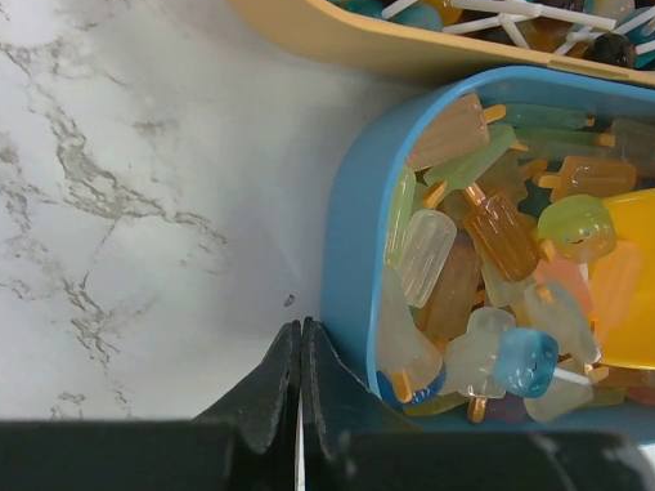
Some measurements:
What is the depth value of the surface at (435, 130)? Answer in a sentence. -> Measured from the camera, the surface at (435, 130) is 127 mm away.
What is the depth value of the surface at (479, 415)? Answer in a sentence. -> Measured from the camera, the surface at (479, 415) is 141 mm away.
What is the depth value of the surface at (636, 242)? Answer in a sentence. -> Measured from the camera, the surface at (636, 242) is 150 mm away.
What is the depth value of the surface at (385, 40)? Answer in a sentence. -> Measured from the camera, the surface at (385, 40) is 109 mm away.
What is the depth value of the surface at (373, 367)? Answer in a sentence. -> Measured from the camera, the surface at (373, 367) is 113 mm away.
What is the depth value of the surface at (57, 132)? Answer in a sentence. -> Measured from the camera, the surface at (57, 132) is 125 mm away.
